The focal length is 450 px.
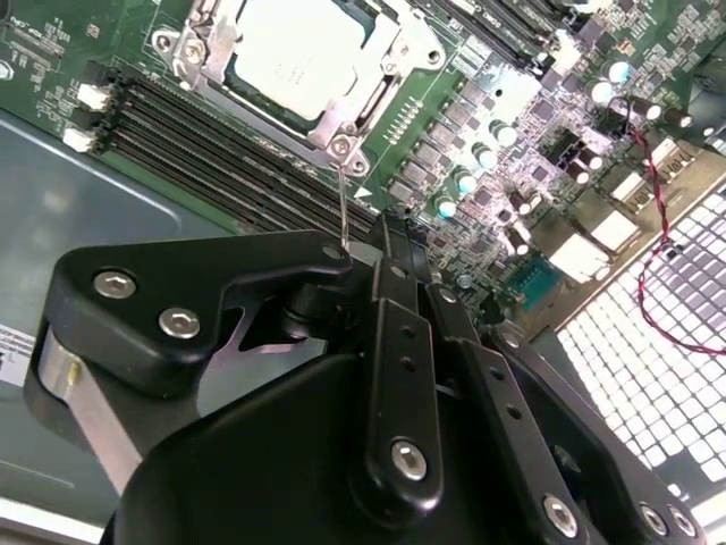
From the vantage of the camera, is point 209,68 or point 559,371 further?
point 559,371

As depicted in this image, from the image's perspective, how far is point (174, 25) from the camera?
0.579ft

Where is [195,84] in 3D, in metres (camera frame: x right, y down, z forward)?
(-0.068, -0.077, 0.185)

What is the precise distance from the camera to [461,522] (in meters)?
0.064

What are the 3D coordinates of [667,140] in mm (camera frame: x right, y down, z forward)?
(129, -55, 188)

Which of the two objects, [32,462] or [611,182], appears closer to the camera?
[611,182]

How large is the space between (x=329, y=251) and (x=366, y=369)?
0.040 metres

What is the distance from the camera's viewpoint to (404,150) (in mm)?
204

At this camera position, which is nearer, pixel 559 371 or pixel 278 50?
pixel 278 50

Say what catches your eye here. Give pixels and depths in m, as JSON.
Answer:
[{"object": "cpu", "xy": [301, 51], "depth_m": 0.175}]

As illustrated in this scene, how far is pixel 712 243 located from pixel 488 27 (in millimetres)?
118

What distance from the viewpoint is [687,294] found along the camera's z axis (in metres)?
0.165

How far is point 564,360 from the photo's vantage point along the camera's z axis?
202 millimetres

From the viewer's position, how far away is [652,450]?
0.492 feet

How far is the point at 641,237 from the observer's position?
19.5 centimetres

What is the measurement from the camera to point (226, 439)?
0.200ft

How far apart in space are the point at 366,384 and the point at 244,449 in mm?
23

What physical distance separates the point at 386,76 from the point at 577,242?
109 millimetres
